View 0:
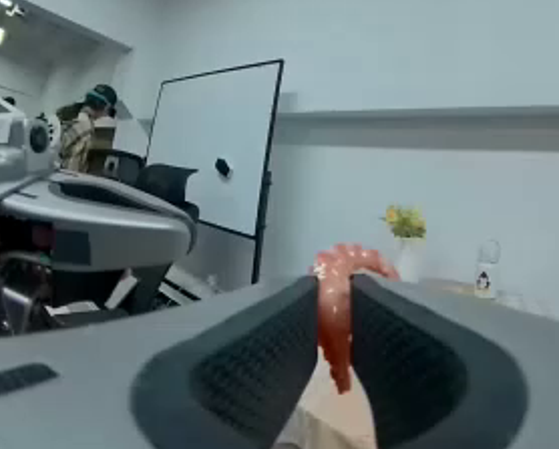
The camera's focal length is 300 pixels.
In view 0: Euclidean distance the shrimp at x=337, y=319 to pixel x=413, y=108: 126 cm
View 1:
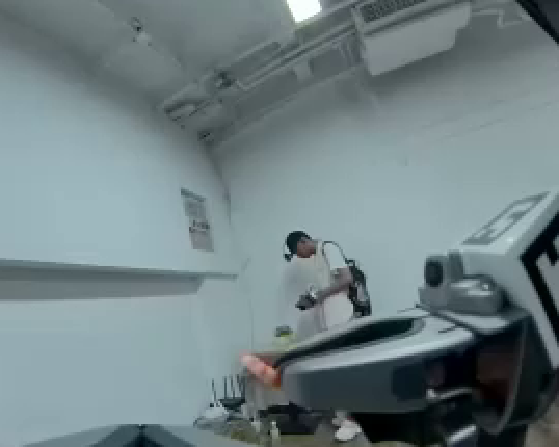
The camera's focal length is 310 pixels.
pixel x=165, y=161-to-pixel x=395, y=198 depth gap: 54 cm
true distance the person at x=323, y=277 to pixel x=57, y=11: 291 cm
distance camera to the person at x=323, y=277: 295 cm
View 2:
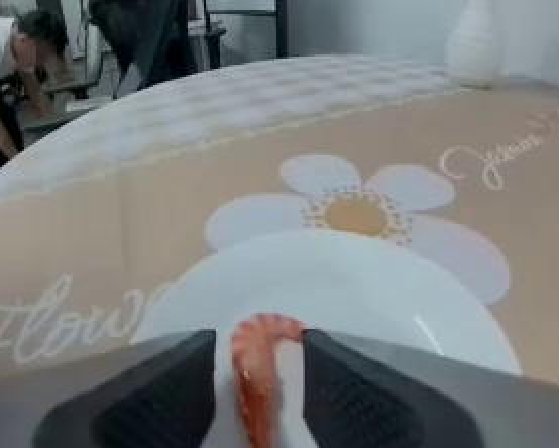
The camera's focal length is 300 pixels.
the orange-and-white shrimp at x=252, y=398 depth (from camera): 12 cm
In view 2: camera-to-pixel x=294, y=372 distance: 13 cm
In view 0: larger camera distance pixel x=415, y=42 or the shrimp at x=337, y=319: Pixel x=415, y=42
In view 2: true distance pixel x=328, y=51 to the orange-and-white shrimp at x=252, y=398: 138 cm
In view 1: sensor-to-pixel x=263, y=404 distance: 287 cm
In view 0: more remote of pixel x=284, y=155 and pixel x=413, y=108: Pixel x=284, y=155
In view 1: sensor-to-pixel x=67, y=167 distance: 141 cm
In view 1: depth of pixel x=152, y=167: 226 cm
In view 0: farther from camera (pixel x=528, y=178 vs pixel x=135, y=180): Pixel x=135, y=180
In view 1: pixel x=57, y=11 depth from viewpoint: 150 cm
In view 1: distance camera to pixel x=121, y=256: 160 cm
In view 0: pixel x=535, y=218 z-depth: 97 cm
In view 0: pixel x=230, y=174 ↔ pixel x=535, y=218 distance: 144 cm
